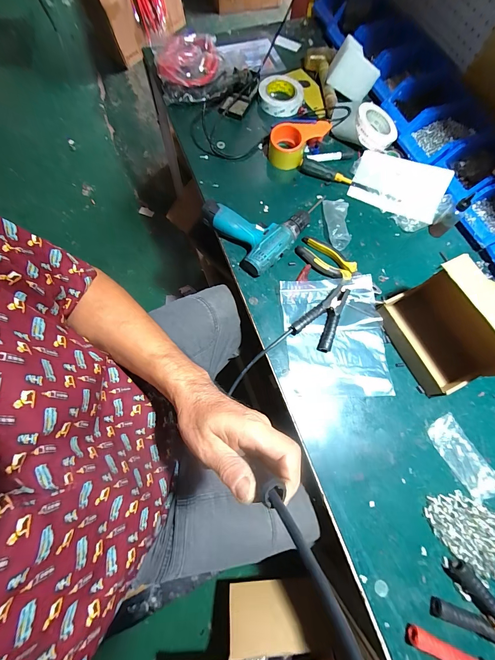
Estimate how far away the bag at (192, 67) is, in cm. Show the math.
Opposite edges: (156, 67), (223, 67)
True size parallel to the image plane ≈ 17.0 cm
Size in the image = 223 - 156 = 67 px
Focal length ≈ 280 px
Distance from the camera = focal length · true size / size in the image = 280 · 17.0 / 67 = 71.0 cm
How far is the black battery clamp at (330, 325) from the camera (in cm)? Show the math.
Opposite edges: (343, 285), (321, 352)
True size parallel to the image plane ≈ 14.3 cm
Size in the image = √((343 - 321)² + (352 - 285)²) = 71 px
Distance from the camera = focal length · true size / size in the image = 280 · 14.3 / 71 = 56.4 cm
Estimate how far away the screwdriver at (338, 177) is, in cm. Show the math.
Opposite edges: (299, 166), (379, 192)
True size parallel to the image plane ≈ 20.2 cm
Size in the image = √((379 - 299)² + (192 - 166)²) = 84 px
Distance from the camera = focal length · true size / size in the image = 280 · 20.2 / 84 = 67.3 cm
